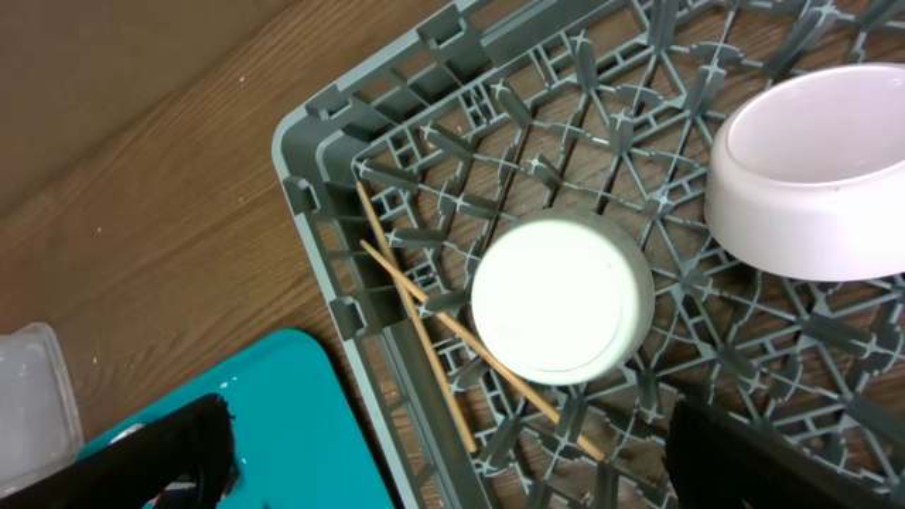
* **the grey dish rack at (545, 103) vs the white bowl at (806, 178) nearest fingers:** the white bowl
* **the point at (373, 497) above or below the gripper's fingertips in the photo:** below
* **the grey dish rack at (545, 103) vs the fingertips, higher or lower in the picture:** higher
